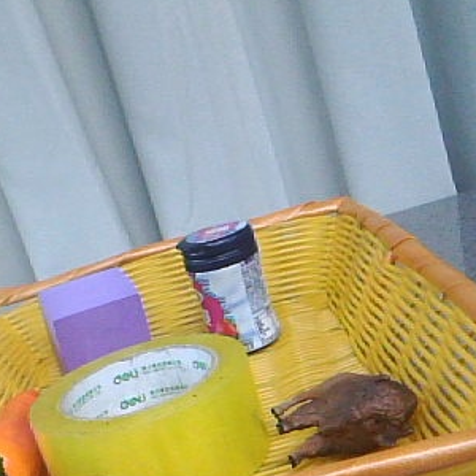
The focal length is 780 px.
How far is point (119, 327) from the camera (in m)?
0.488
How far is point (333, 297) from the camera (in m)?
0.526
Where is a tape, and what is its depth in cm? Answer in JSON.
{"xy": [153, 408], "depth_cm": 34.4}
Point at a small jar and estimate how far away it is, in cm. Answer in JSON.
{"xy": [229, 281], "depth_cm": 47.7}
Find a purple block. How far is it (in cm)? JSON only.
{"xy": [95, 318], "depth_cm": 48.2}
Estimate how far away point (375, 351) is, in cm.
42.5
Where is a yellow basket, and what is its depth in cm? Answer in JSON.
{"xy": [437, 449], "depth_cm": 21.5}
